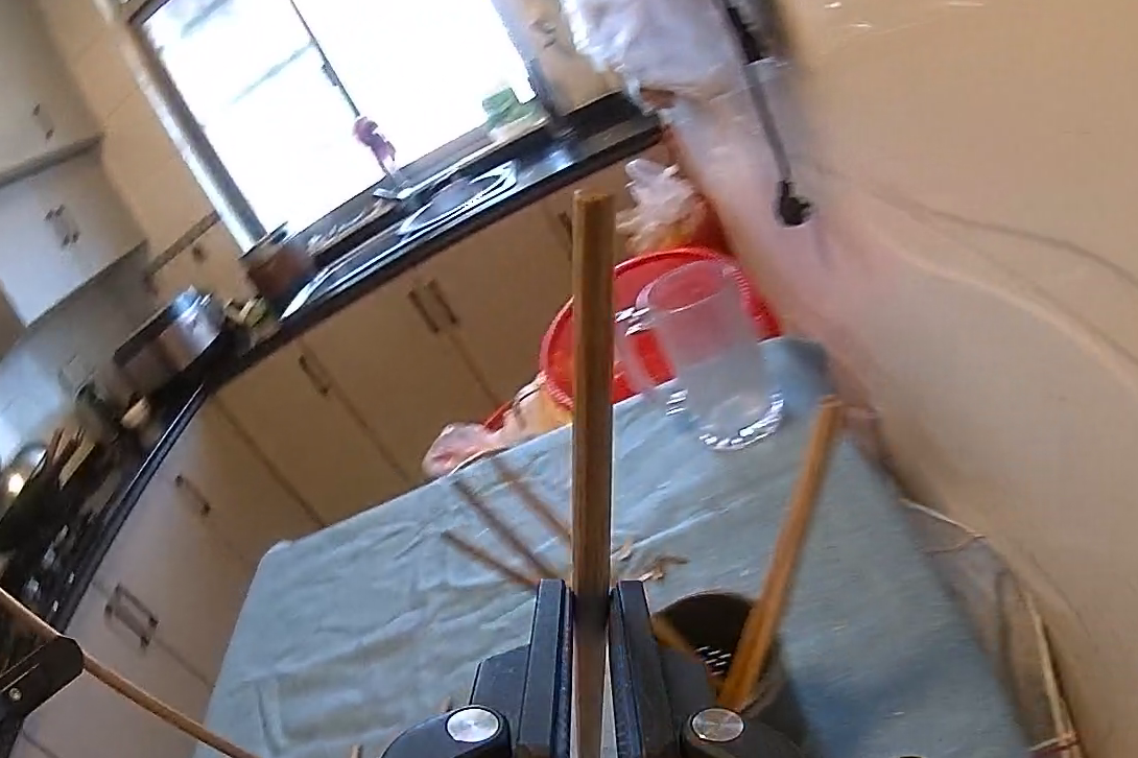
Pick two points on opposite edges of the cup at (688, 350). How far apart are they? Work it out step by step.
True size ~ 16.6 cm
Opposite edges: (661, 277), (726, 449)
Apparent size = sqrt((726 - 661)**2 + (449 - 277)**2) = 184 px
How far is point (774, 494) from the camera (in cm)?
50.1
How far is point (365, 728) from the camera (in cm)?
48.7
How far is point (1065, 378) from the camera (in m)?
0.31
